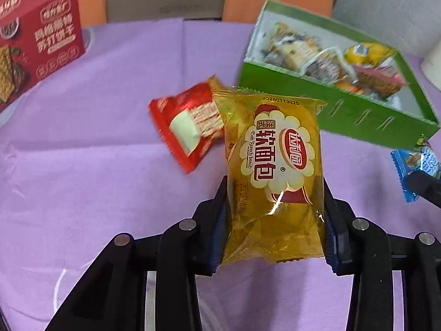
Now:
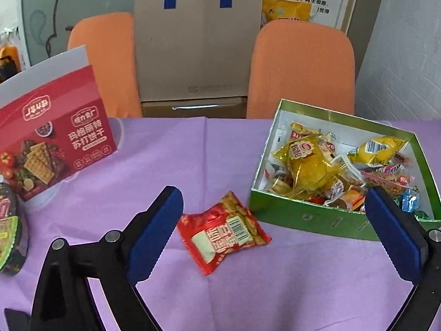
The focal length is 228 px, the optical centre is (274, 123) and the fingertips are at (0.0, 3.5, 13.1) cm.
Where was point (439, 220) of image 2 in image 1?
[432, 122]
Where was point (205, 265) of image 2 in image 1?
[186, 159]
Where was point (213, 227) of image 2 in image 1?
[198, 105]
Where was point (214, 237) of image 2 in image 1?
[198, 118]
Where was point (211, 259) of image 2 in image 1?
[194, 148]
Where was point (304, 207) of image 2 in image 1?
[301, 84]
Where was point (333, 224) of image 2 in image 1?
[331, 111]
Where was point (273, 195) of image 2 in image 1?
[267, 67]
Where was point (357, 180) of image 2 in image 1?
[349, 75]
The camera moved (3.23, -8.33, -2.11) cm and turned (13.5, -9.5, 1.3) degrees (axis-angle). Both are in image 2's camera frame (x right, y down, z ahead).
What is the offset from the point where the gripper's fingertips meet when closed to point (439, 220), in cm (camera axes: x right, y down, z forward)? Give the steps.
In image 1: (432, 122)
Lens distortion: too large to triangulate
Depth ≈ 23.1 cm
Right of the camera ≈ 22.7 cm
Down from the camera ≈ 13.3 cm
From the fingertips = (right, down, depth) - fingertips = (22.7, 13.3, 23.1) - (0.0, 3.5, 13.1) = (22.7, 9.8, 10.0) cm
Between the fingers? no
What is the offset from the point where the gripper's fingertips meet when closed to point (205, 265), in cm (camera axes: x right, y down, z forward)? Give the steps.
In image 1: (186, 159)
Lens distortion: too large to triangulate
Depth ≈ 21.3 cm
Right of the camera ≈ -7.8 cm
Down from the camera ≈ 16.1 cm
From the fingertips = (right, down, depth) - fingertips = (-7.8, 16.1, 21.3) - (0.0, 3.5, 13.1) = (-7.8, 12.6, 8.2) cm
Between the fingers? no
